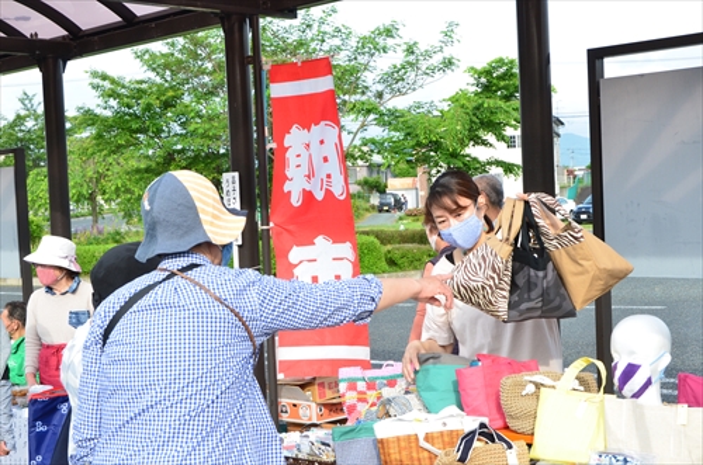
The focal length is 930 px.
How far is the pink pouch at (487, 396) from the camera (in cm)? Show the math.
Endpoints: (456, 370), (538, 370)
Actual size ≈ 30.9 cm
Size in pixels = 538 − 456 = 82 px
Distance from the camera = focal length × actual size / size in pixels = 930 × 30.9 / 82 = 350.5 cm
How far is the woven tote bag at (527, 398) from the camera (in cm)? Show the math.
Endpoints: (500, 402), (597, 390)
Actual size ≈ 35.2 cm
Size in pixels = √((597 − 500)² + (402 − 390)²) = 98 px
Distance from the camera = focal length × actual size / size in pixels = 930 × 35.2 / 98 = 334.0 cm
